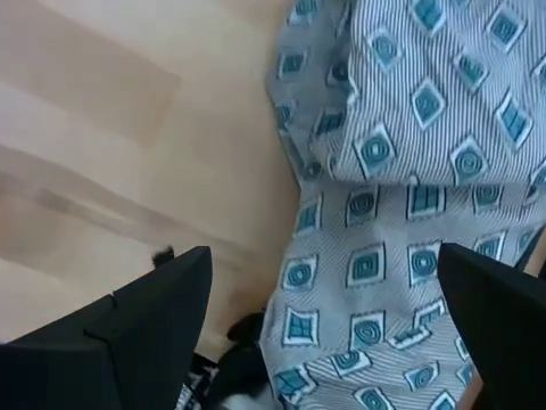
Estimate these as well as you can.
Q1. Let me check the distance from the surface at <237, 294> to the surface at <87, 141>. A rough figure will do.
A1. approx. 13 cm

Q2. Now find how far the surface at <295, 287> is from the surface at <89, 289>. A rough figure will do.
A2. approx. 13 cm

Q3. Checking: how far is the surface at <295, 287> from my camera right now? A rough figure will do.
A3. approx. 18 cm

